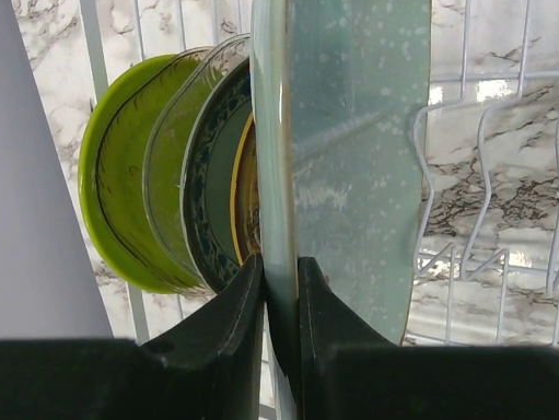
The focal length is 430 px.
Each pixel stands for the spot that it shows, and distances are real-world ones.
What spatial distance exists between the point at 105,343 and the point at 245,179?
0.157 metres

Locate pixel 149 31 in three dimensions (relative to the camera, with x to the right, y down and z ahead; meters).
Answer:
(-0.109, -0.150, 0.364)

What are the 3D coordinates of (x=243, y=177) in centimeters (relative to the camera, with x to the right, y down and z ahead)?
(-1.6, -1.4, 19.0)

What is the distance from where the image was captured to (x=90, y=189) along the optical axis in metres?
0.221

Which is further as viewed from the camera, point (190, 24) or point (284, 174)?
point (190, 24)

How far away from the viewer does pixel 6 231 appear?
456 millimetres

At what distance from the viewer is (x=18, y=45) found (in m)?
0.472

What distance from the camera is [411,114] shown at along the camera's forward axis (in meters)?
0.227

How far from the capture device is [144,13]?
0.361 m

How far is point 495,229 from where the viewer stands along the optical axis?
0.267m

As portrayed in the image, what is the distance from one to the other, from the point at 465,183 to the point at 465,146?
0.94 inches

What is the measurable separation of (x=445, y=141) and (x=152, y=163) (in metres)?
0.179

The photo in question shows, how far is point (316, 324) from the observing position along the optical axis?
0.085 meters

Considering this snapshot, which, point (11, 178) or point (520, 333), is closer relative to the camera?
point (520, 333)

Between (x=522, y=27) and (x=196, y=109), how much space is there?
0.186 meters

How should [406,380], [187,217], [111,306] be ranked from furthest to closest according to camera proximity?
[111,306], [187,217], [406,380]

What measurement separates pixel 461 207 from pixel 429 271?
0.052m

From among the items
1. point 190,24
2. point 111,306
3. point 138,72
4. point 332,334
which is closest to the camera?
point 332,334

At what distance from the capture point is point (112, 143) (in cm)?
22.2

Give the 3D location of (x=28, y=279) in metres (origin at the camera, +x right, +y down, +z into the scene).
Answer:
(-0.270, 0.075, 0.473)

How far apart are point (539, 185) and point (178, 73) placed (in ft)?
0.717

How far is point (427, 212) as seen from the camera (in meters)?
0.276

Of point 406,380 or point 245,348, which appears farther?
point 245,348
